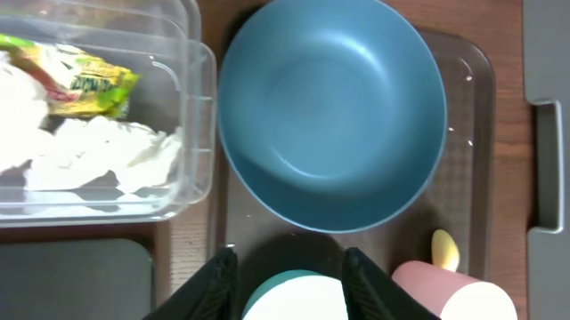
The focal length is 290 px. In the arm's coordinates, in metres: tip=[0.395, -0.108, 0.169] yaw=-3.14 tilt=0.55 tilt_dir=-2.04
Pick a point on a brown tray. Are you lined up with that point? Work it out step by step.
Brown tray: at (276, 247)
Spot straight below the gripper: (234, 202)
Offset right in the picture ≈ 0.040 m
Offset up in the picture ≈ -0.043 m
Picture right, in the arm's axes = (cos(yaw), sin(yaw)) = (cos(-3.14), sin(-3.14)) = (-1.000, -0.002)
Picture up, in the arm's axes = (-sin(yaw), cos(yaw)) = (0.002, -1.000)
Move = offset right * picture right + offset up * picture up = 0.040 * (-1.000, -0.002) + (-0.043) * (0.002, -1.000) = (-0.040, 0.043) m
Target = tip + move = (0.395, -0.108) + (-0.040, 0.043) = (0.355, -0.065) m
Length of the move = sqrt((-0.040)^2 + 0.043^2) = 0.059 m
Lined up (within 0.02 m)? 0.059 >= 0.02, so no
